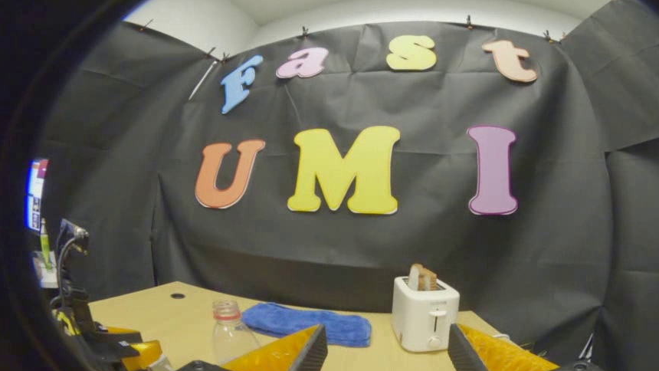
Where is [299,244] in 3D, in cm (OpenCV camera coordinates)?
(-10.3, 20.9, 77.3)

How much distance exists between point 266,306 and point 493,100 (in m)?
1.07

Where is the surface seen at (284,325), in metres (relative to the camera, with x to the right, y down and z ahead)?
(-0.132, 0.372, 0.507)

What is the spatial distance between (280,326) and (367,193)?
19.37 inches

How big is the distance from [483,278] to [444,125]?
569 millimetres

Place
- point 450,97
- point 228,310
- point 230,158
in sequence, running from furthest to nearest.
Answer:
point 230,158, point 450,97, point 228,310

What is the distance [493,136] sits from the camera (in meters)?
0.61

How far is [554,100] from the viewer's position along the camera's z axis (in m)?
0.55

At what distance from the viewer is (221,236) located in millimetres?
893

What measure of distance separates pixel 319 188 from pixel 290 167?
156mm

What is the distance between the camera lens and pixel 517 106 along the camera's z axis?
0.62 meters

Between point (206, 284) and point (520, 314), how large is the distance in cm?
118.0

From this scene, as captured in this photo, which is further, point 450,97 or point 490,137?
point 450,97

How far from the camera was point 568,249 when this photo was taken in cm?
43.5

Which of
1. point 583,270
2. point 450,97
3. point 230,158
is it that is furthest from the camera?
point 230,158

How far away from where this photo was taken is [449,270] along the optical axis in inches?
24.14

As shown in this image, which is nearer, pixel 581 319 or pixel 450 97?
pixel 581 319

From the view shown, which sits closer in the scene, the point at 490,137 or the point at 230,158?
the point at 490,137

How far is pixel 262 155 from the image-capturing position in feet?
3.09

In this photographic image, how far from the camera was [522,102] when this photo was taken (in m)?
0.61

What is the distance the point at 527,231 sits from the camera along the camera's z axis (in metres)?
0.53

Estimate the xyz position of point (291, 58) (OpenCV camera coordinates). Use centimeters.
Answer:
(-23.8, -73.9, 111.1)

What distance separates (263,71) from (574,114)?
1.39m
